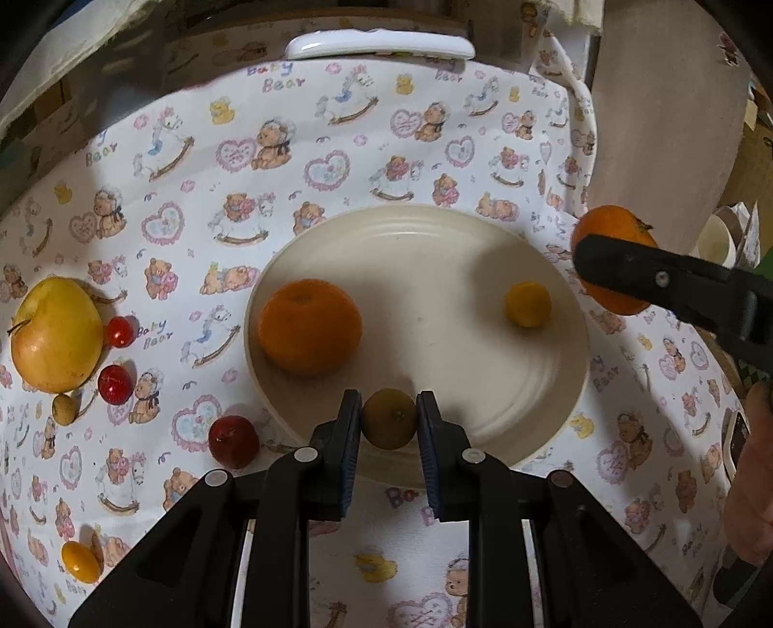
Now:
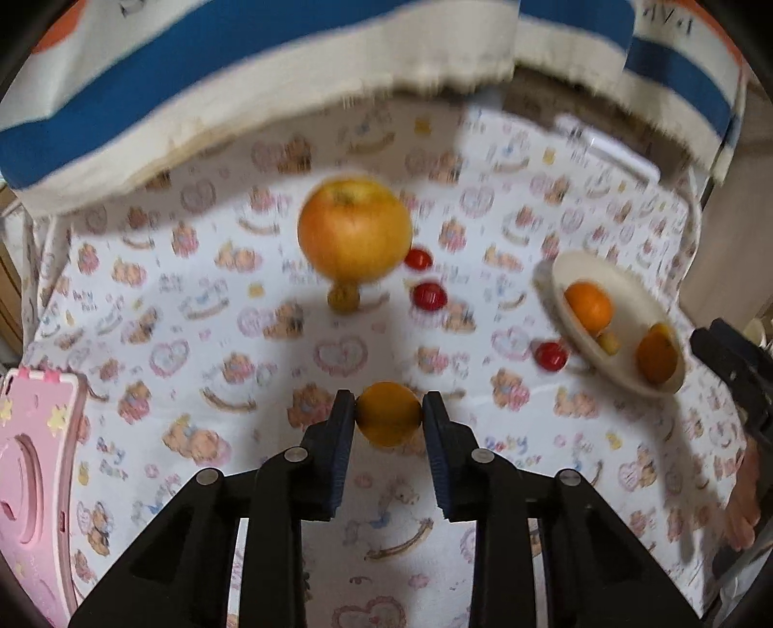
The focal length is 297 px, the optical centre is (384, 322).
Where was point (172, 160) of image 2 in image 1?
out of view
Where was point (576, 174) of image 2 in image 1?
[290, 105]
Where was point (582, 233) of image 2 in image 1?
[362, 178]
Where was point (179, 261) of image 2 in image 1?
[10, 393]
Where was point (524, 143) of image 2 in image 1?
[173, 121]
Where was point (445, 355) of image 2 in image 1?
[127, 458]
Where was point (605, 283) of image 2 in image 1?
[412, 242]
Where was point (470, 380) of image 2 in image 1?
[145, 487]
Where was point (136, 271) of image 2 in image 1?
out of view
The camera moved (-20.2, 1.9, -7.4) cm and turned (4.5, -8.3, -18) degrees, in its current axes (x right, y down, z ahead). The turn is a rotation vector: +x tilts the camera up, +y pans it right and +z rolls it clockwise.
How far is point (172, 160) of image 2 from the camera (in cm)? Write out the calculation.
Match in image 1: out of view, so can't triangulate
Depth by eye ≈ 13.1 cm
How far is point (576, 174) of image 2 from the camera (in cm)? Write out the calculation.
Match in image 1: (290, 105)
Lens distortion: too large to triangulate
Depth by eye ≈ 24.2 cm
